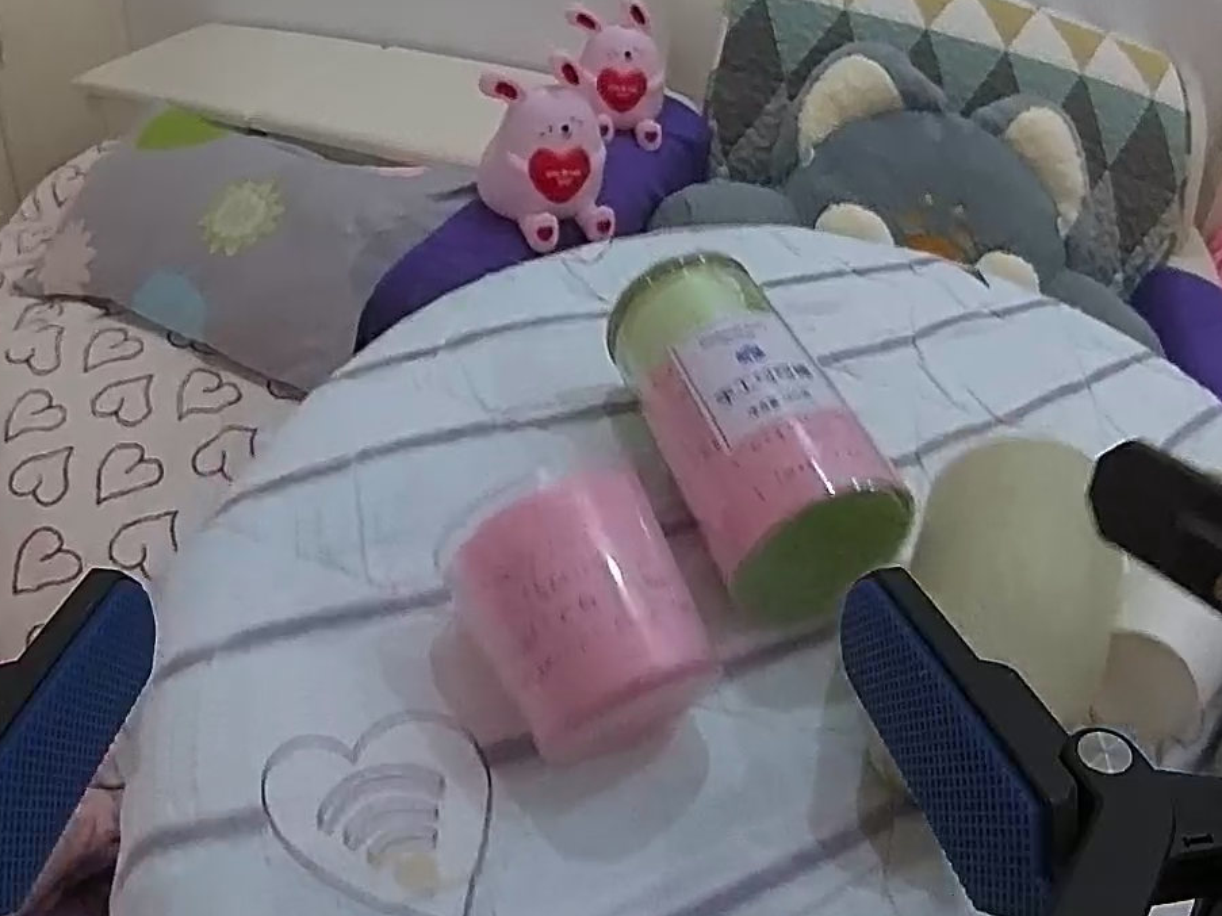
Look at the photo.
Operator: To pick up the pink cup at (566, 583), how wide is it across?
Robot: About 5.8 cm, judging by the image.
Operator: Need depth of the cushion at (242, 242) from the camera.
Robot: Roughly 102.7 cm from the viewpoint.
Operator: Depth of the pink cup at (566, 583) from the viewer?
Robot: The depth is 21.0 cm.
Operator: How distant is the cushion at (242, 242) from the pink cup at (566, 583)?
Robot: Roughly 90.1 cm.
